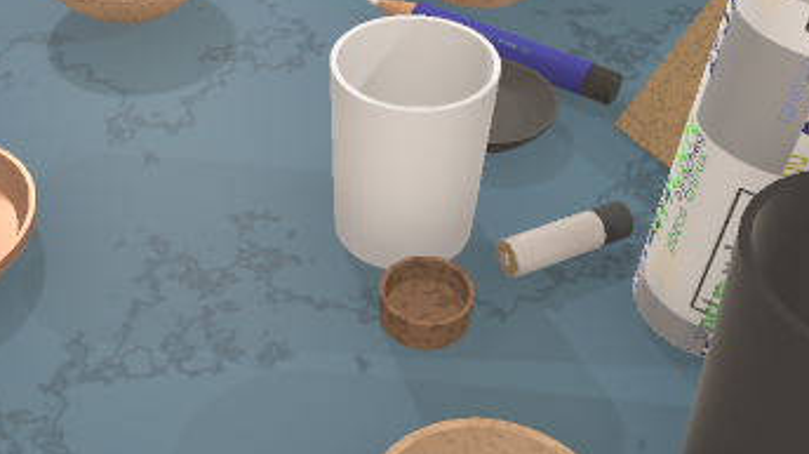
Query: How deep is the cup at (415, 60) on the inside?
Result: 2.6 in.
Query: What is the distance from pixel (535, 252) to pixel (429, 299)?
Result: 1.6 in.
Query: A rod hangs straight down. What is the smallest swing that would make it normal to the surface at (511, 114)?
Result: 0°.
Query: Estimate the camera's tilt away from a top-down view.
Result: 47°.
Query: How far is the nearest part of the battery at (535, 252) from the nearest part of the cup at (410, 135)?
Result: 0.5 in.
